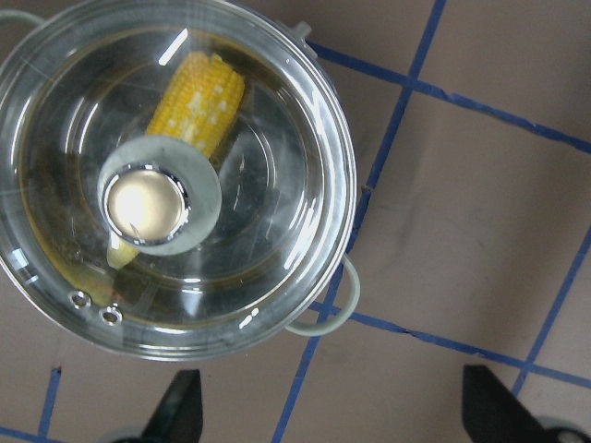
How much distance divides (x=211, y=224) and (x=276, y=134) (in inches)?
5.47

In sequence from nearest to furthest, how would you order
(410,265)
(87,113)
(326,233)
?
(326,233) → (87,113) → (410,265)

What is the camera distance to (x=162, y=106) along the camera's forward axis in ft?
0.997

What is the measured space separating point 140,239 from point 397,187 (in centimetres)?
26.8

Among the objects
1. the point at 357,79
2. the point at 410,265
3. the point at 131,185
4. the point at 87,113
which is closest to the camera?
the point at 131,185

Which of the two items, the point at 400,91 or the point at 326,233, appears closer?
the point at 326,233

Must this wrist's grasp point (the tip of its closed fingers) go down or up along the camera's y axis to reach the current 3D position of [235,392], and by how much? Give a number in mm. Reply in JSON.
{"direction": "down", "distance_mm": 124}

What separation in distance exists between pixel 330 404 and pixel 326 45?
36.5cm

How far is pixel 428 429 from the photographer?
47.9 centimetres

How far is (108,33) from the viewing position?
261 mm

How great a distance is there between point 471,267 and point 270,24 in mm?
312

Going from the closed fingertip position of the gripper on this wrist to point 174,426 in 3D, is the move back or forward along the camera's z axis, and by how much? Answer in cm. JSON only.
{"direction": "back", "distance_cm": 4.7}

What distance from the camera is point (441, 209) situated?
42.2 centimetres

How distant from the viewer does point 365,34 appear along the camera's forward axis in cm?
38.4

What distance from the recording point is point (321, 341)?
17.63 inches

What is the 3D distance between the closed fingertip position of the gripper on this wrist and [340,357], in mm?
307

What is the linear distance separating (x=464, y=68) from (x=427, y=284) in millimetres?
211

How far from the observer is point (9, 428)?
0.453 meters

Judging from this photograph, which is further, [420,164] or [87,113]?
[420,164]

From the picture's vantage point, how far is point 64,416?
45.3 centimetres

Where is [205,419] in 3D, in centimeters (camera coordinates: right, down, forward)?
(-9.9, 21.3, 46.2)

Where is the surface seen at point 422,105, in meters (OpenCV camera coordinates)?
(0.116, -0.108, 0.399)

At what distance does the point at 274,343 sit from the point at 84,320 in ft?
0.672

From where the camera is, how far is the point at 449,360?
0.460 metres

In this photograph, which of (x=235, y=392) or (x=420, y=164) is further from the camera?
(x=235, y=392)

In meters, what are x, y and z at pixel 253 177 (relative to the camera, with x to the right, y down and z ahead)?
(-0.038, -0.038, 0.374)

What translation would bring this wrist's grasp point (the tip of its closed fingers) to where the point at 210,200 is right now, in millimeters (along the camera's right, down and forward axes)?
(-60, -69, 79)
